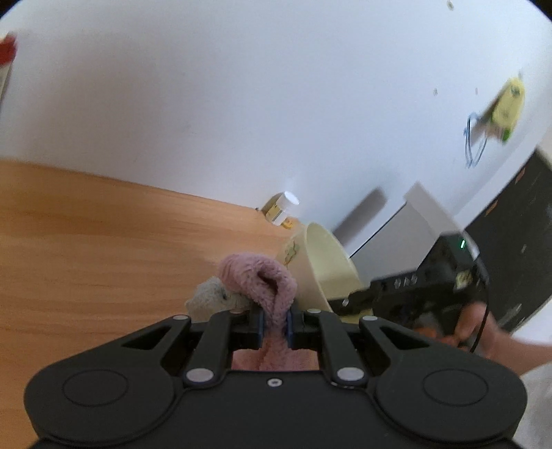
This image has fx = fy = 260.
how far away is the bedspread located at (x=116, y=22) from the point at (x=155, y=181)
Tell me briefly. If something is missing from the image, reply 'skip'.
skip
What distance separates the point at (x=372, y=153) from the camera? Answer in a sentence.
In camera coordinates, the point at (x=372, y=153) has a depth of 583 millimeters.
